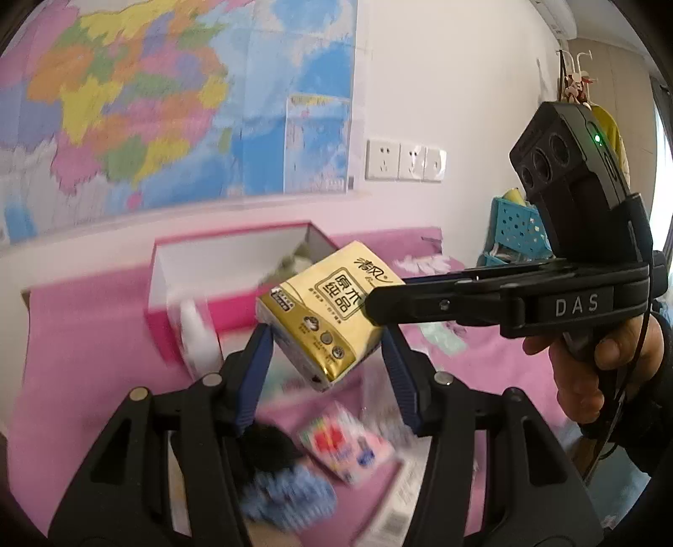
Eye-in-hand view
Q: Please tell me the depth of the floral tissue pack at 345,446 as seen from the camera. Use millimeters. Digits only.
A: 187
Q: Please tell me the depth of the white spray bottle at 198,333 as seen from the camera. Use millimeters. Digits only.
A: 225
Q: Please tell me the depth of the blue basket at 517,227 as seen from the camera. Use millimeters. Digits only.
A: 719
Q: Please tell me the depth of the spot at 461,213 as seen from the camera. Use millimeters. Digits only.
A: 714
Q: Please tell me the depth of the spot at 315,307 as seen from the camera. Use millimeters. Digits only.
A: 119
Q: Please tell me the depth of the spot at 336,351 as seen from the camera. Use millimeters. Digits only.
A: 107
